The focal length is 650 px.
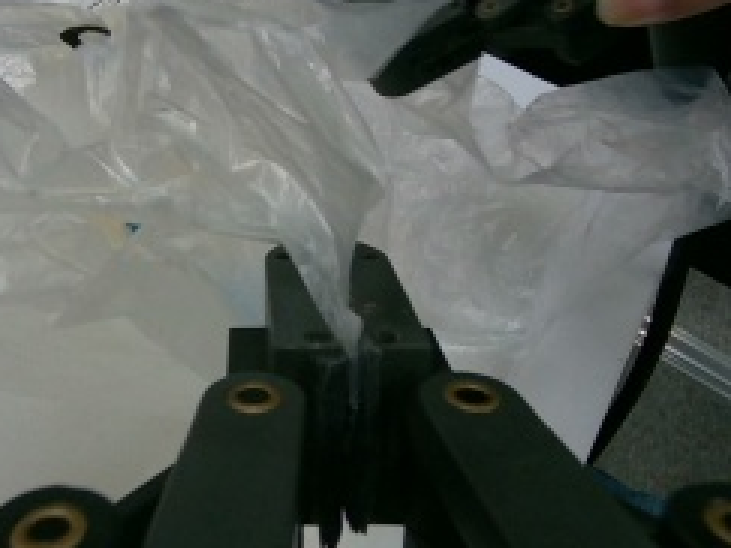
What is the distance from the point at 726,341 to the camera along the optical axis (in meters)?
1.213

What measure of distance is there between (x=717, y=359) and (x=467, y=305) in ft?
3.295

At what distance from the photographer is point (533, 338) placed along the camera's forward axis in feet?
1.103

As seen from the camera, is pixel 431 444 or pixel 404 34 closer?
pixel 431 444

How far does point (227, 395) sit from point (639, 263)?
361 mm

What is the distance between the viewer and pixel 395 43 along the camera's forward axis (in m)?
0.229

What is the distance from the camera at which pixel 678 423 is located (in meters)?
1.092

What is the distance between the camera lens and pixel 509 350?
32.8cm

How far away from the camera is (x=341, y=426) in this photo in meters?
0.083

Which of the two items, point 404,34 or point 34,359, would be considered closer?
point 404,34

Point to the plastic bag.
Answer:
[82,170]

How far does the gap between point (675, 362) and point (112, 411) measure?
3.598 ft

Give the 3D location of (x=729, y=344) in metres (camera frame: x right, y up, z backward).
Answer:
(0.608, -0.117, -1.212)

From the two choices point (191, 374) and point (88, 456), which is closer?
point (88, 456)

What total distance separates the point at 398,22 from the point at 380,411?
17.9cm

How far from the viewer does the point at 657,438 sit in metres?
1.062

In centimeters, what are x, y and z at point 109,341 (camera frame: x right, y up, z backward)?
(-11.0, -2.9, -27.0)

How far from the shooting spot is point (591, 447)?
1.010 ft
